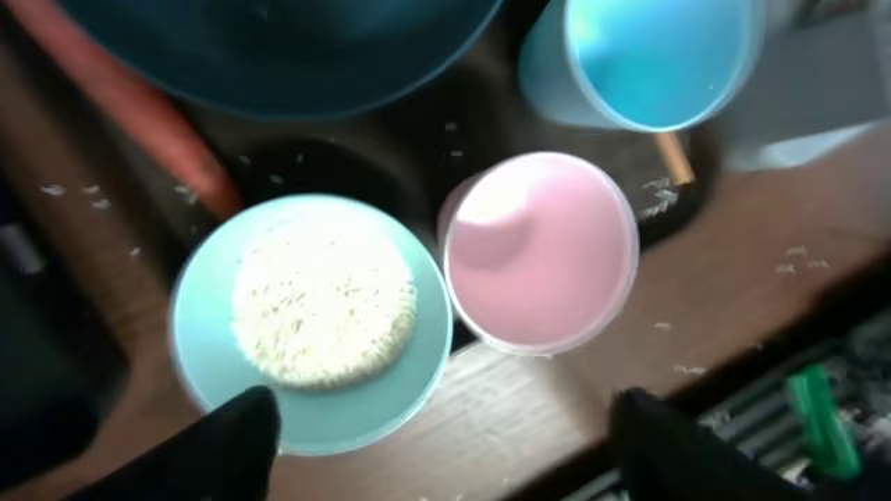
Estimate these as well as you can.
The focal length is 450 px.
**Question:** In the image from the wrist camera, what shift lines the gripper up on the carrot (millimeters)?
**Answer:** left 139 / up 48

**Question:** distance camera the carrot
(Unit: millimeters) Just the number.
**Answer:** 191

